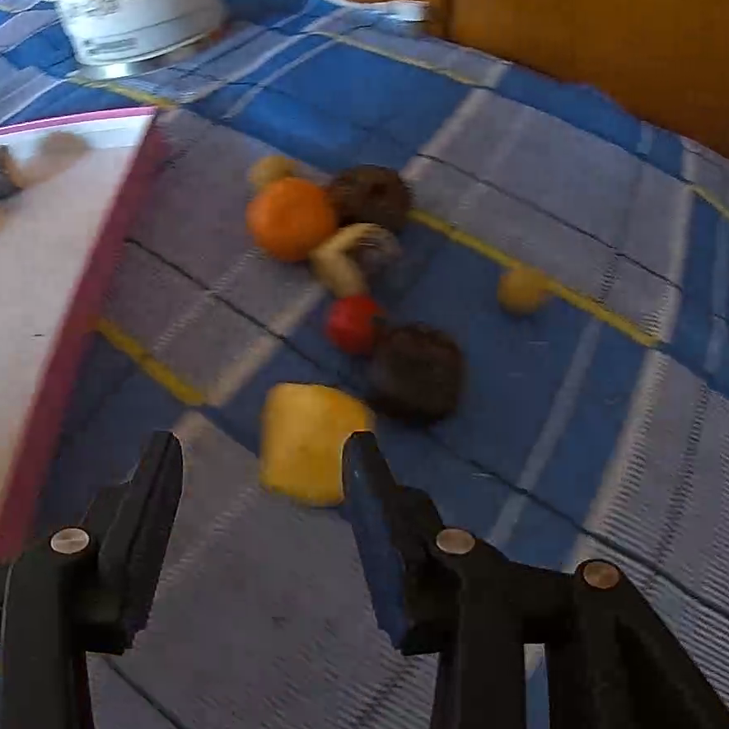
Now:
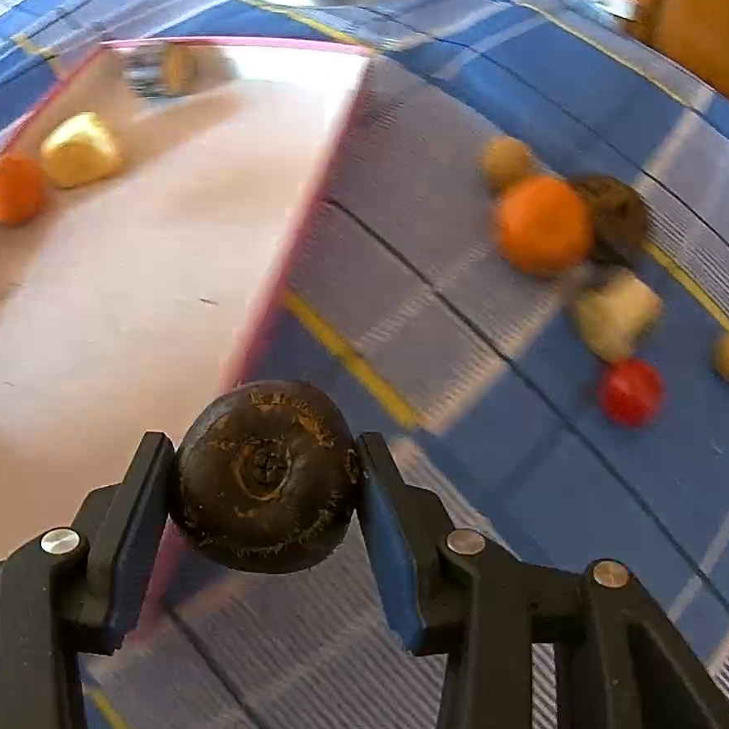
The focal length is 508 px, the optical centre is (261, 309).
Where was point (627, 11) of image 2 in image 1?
[416, 13]
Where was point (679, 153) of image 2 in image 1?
[462, 129]
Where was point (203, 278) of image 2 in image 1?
[33, 319]
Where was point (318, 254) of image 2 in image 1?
[119, 284]
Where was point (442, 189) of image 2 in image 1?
[221, 211]
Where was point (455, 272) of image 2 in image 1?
[232, 275]
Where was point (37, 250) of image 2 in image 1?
out of view
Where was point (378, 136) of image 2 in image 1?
[170, 179]
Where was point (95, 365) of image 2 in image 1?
out of view
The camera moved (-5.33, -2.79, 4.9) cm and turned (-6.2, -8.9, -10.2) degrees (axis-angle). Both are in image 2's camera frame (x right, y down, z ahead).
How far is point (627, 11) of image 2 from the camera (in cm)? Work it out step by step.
Same point in image 1: (416, 13)
Lens distortion: too large to triangulate
Depth by eye: about 27.4 cm
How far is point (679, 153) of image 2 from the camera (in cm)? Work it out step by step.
Same point in image 1: (462, 129)
Lens distortion: too large to triangulate
Depth by eye: about 22.1 cm
